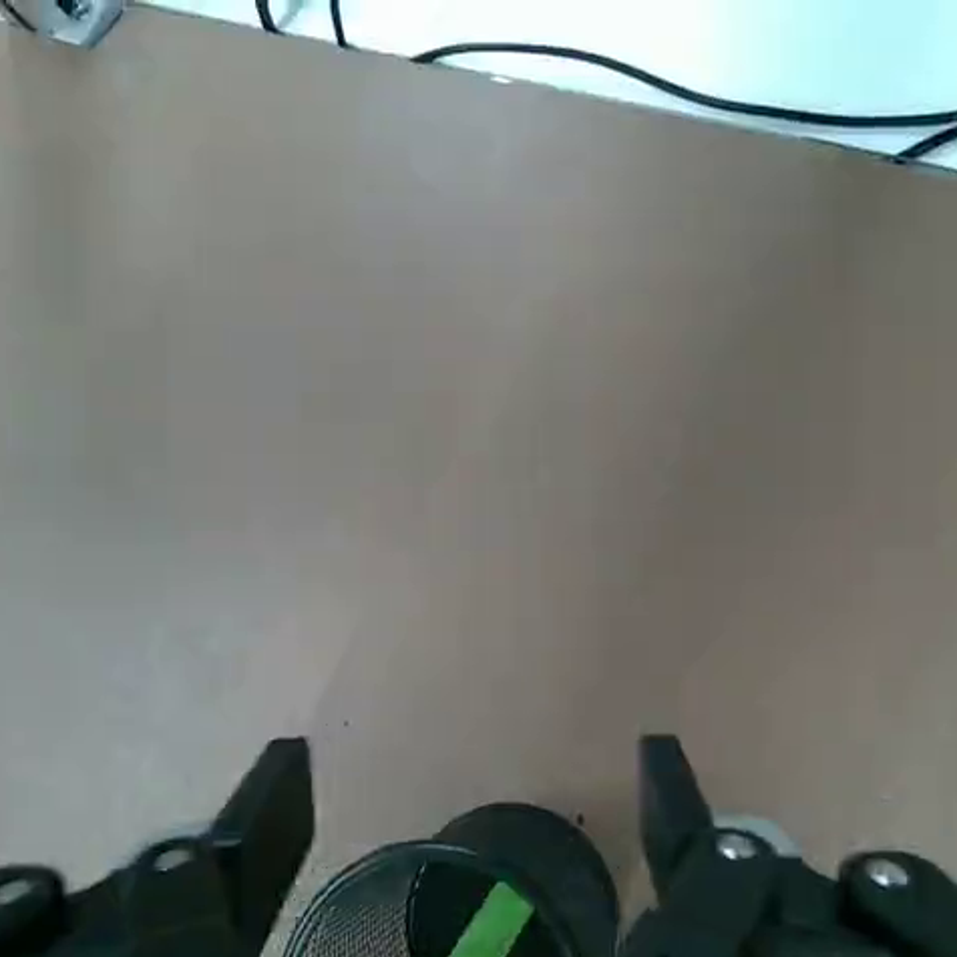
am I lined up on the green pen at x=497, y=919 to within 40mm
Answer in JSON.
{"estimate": false}

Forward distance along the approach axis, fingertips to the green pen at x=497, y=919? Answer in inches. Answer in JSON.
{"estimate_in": 4}

